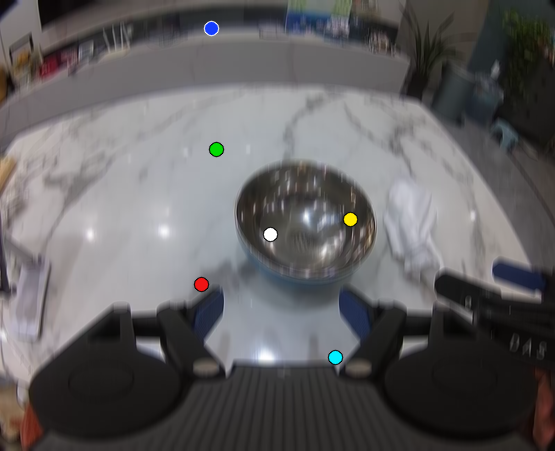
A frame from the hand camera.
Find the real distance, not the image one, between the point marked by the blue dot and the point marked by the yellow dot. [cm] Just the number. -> 163.3
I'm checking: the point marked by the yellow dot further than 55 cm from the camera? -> No.
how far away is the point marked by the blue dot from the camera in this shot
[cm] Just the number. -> 118.6
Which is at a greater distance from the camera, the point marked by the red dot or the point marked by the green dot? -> point marked by the green dot
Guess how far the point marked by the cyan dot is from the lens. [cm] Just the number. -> 22.0
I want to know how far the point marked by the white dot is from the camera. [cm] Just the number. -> 24.6
